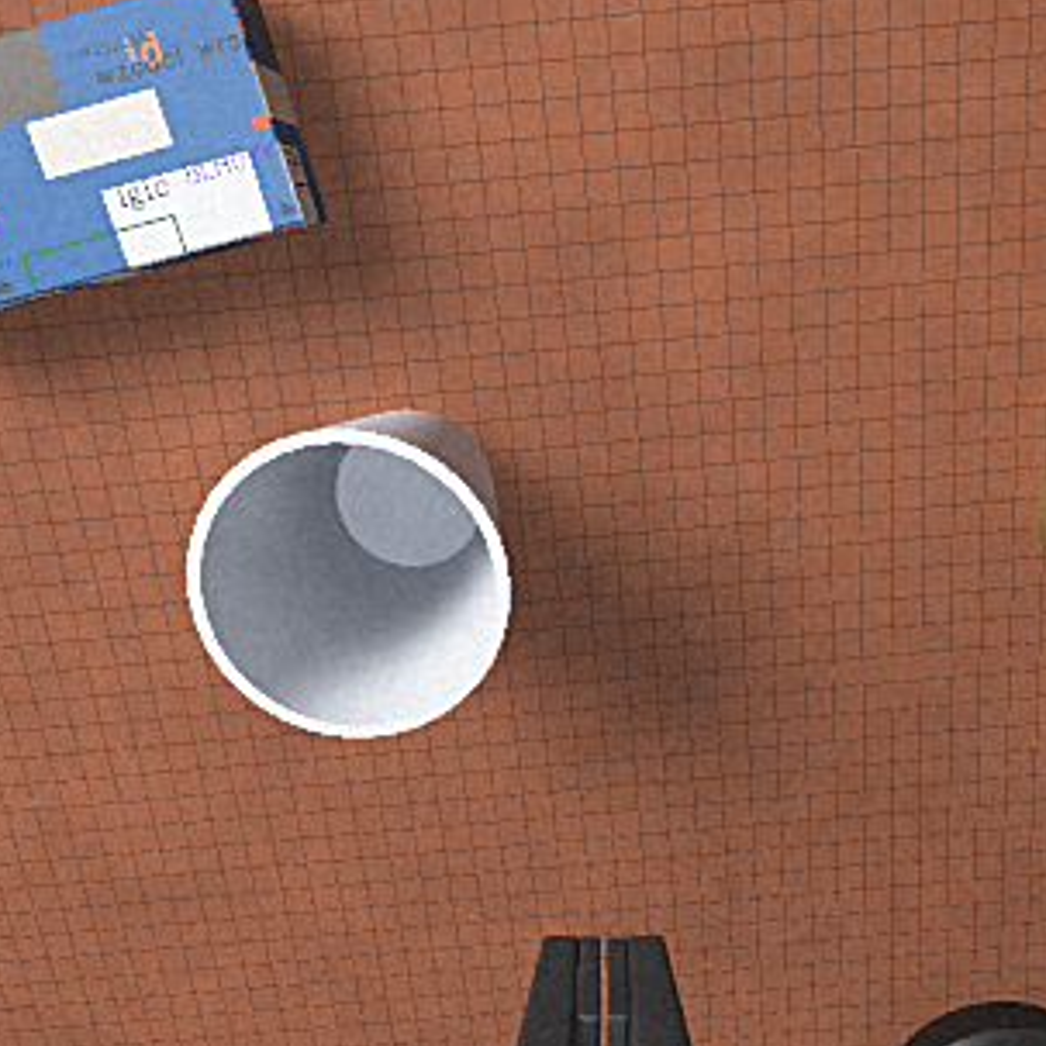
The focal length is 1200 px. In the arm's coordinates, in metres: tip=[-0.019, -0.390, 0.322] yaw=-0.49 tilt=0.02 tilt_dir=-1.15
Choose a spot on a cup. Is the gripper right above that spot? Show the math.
Cup: at (353, 574)
Spot straight below the gripper: (590, 512)
Offset right in the image: about -0.075 m
Offset up in the image: about -0.014 m
Image right, in the arm's axes = (cos(yaw), sin(yaw)) = (cos(-0.49), sin(-0.49)) = (0.882, -0.471)
Image up, in the arm's axes = (-sin(yaw), cos(yaw)) = (0.471, 0.882)
Move = offset right * image right + offset up * image up = -0.075 * (0.882, -0.471) + (-0.014) * (0.471, 0.882) = (-0.073, 0.023) m
New position = tip + move = (-0.019, -0.390) + (-0.073, 0.023) = (-0.092, -0.367) m
Distance to move = sqrt((-0.073)^2 + 0.023^2) = 0.077 m
Lined up (within 0.02 m)? 0.077 >= 0.02, so no
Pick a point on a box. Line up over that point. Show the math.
Box: at (53, 157)
Spot straight below the gripper: (590, 512)
Offset right in the image: about -0.147 m
Offset up in the image: about 0.108 m
Image right, in the arm's axes = (cos(yaw), sin(yaw)) = (cos(-0.49), sin(-0.49)) = (0.882, -0.471)
Image up, in the arm's axes = (-sin(yaw), cos(yaw)) = (0.471, 0.882)
Move = offset right * image right + offset up * image up = -0.147 * (0.882, -0.471) + 0.108 * (0.471, 0.882) = (-0.079, 0.164) m
New position = tip + move = (-0.019, -0.390) + (-0.079, 0.164) = (-0.098, -0.226) m
Distance to move = sqrt((-0.079)^2 + 0.164^2) = 0.182 m
Lined up before the move (within 0.02 m)? 0.182 >= 0.02, so no
